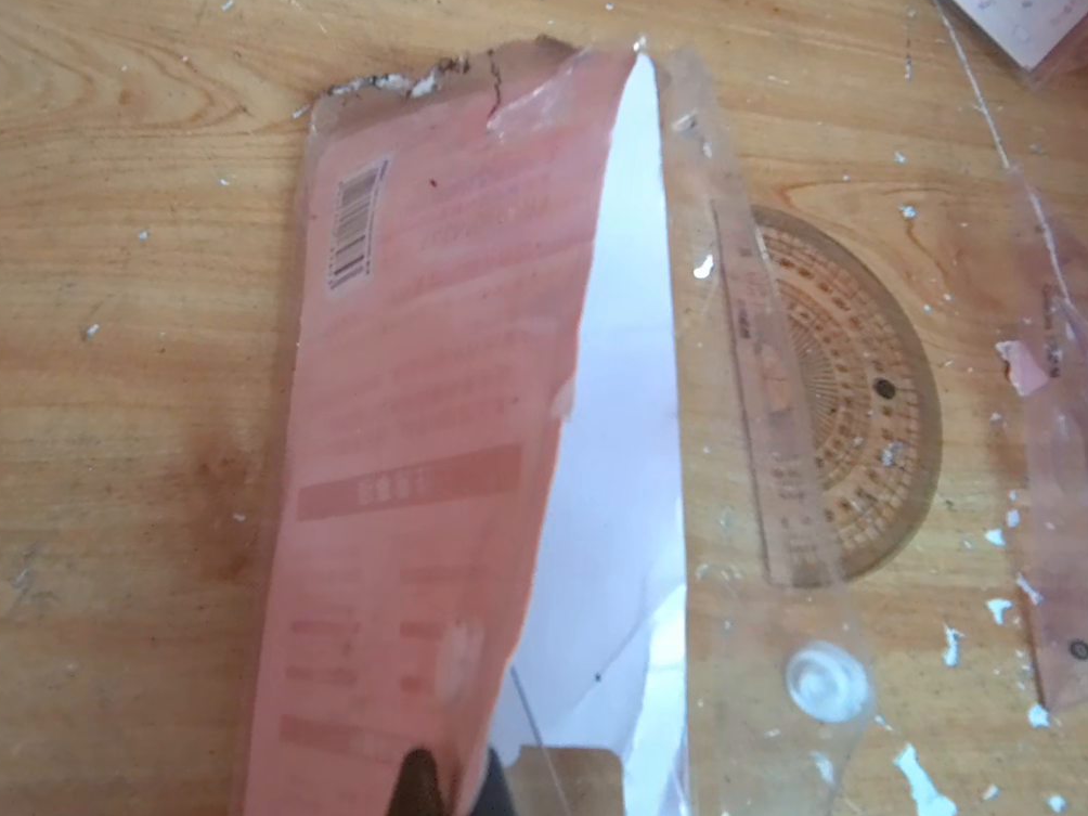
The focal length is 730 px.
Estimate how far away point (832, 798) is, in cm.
15.6
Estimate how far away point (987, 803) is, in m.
0.162
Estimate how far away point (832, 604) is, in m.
0.171
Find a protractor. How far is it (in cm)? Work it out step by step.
Location: (857, 341)
Endpoints: (829, 236), (903, 545)
Span in pixels = √((903 - 829)² + (545 - 236)²) = 318 px
Actual span ≈ 8.1 cm
Distance = focal length · actual span / span in pixels = 730 · 8.1 / 318 = 18.6 cm
